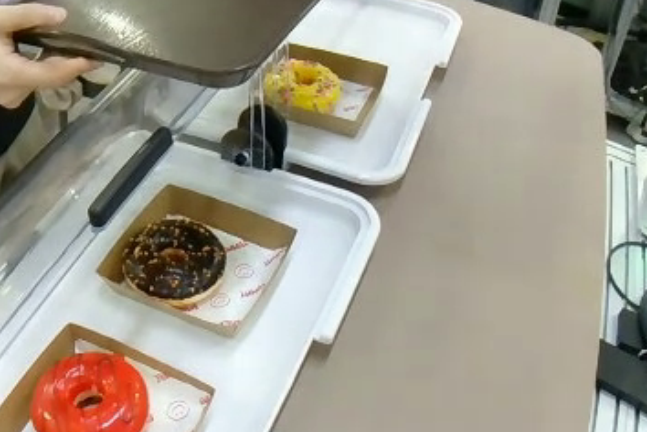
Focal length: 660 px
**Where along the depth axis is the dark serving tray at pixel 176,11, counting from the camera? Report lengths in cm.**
51.5

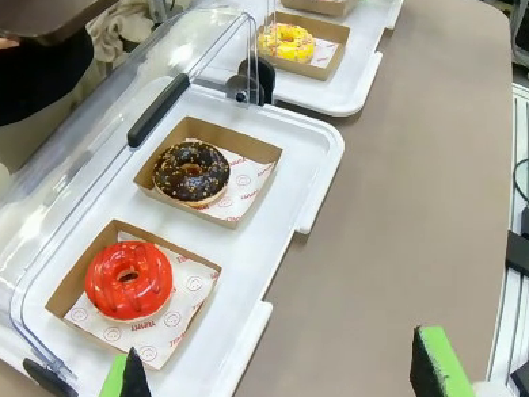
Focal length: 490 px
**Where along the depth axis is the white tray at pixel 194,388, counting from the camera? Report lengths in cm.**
45.2

